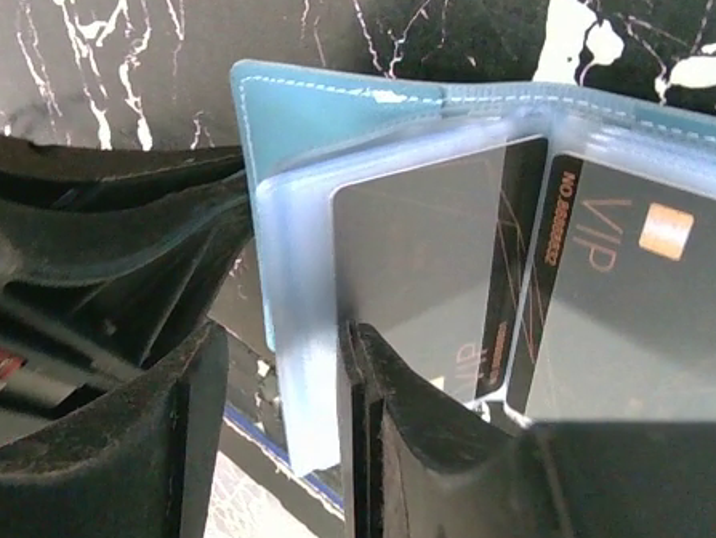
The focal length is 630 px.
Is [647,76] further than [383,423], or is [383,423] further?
[647,76]

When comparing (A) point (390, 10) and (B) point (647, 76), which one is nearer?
(B) point (647, 76)

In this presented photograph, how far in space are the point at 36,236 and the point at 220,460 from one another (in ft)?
1.062

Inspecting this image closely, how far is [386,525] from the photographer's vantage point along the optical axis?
8.3 cm

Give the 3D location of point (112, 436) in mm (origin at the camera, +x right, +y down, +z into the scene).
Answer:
(-30, 21, 76)

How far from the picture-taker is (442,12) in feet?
0.492

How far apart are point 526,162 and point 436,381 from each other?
0.067m

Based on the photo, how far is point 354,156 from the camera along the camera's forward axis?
138 millimetres

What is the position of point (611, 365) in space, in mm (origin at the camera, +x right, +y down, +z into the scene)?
(61, 23, 156)

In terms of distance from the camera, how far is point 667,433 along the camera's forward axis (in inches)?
1.42

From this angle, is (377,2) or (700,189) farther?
(377,2)

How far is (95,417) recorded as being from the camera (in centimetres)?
8.4

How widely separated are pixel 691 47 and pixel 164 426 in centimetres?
11.7

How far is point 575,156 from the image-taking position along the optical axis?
14.2cm

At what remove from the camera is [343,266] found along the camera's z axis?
0.492 ft

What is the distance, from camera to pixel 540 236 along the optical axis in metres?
0.156

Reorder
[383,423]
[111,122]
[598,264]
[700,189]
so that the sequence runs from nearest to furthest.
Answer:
[383,423] < [700,189] < [598,264] < [111,122]

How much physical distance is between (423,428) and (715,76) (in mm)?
92

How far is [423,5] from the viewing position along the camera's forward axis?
0.152 metres

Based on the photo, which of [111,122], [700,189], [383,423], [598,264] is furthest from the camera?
[111,122]

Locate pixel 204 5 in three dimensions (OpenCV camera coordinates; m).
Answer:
(-0.050, -0.085, 0.199)

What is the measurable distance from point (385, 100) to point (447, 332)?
0.063 m

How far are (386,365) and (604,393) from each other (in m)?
0.077
